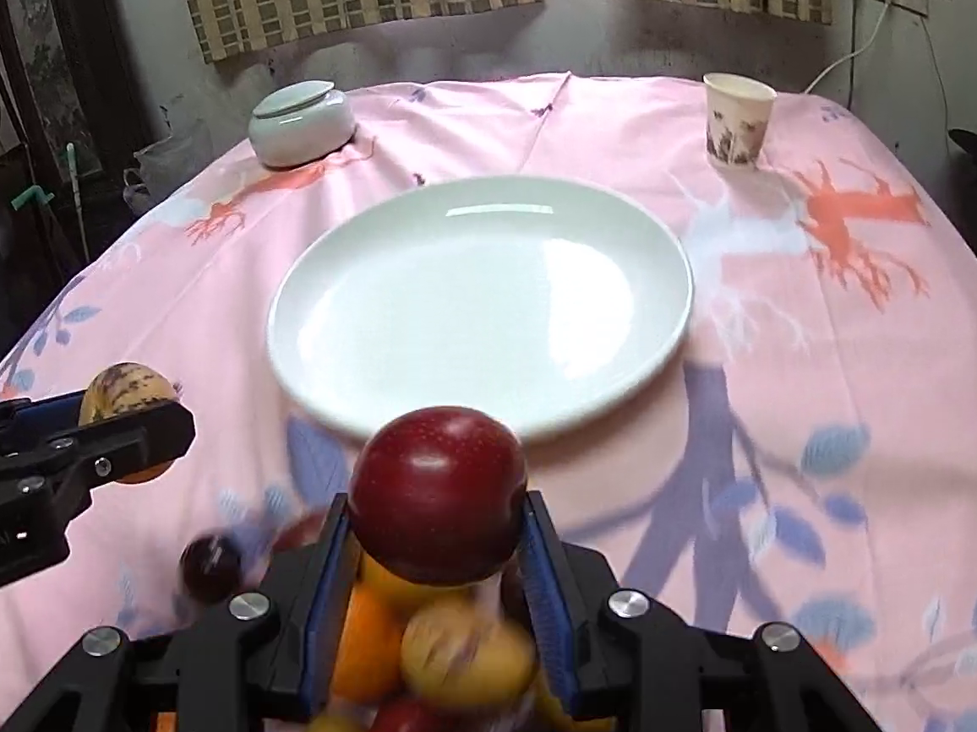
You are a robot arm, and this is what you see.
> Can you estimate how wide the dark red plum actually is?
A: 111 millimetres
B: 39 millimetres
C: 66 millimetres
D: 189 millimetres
B: 39 millimetres
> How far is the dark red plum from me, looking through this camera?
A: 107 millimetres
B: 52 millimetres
A: 107 millimetres
